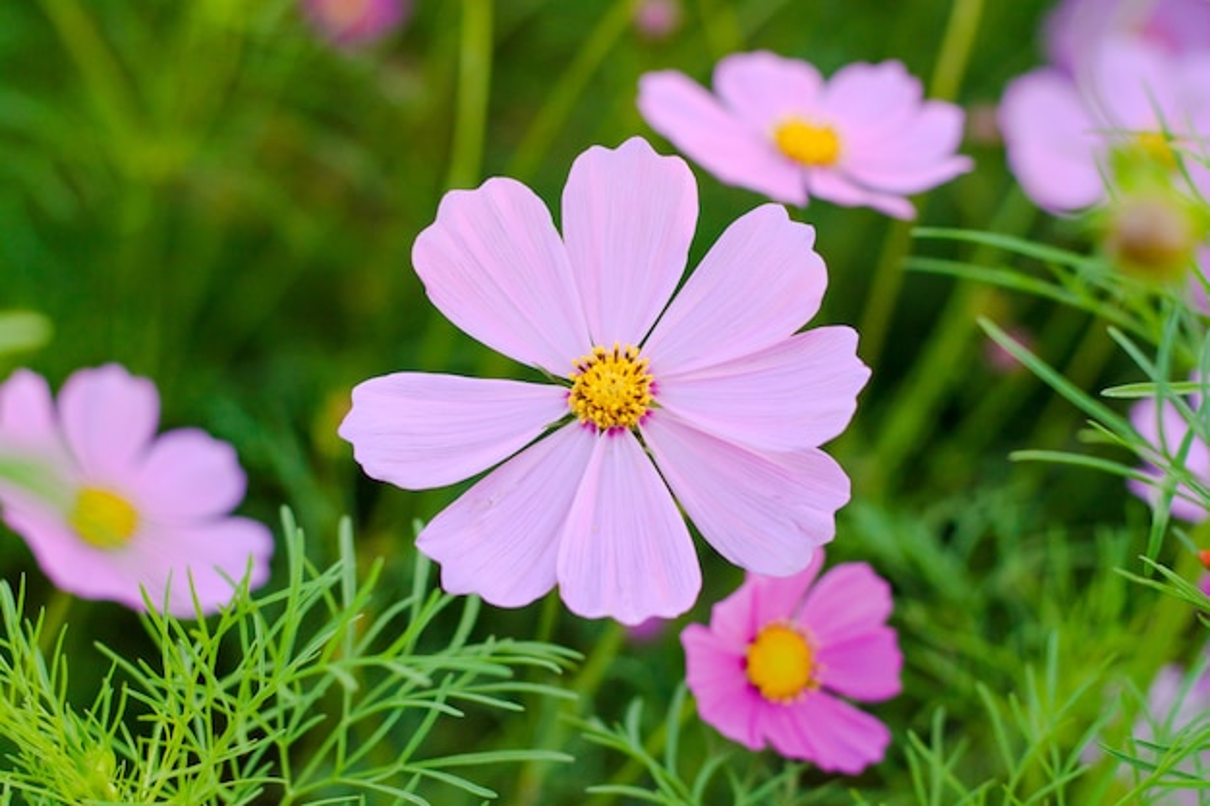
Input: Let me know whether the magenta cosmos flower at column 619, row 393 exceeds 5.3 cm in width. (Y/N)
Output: Y.
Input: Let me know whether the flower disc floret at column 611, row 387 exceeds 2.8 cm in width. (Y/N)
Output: N.
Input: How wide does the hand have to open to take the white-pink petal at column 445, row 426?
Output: About 1.5 cm.
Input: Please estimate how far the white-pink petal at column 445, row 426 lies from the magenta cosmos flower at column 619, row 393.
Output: About 2.5 cm.
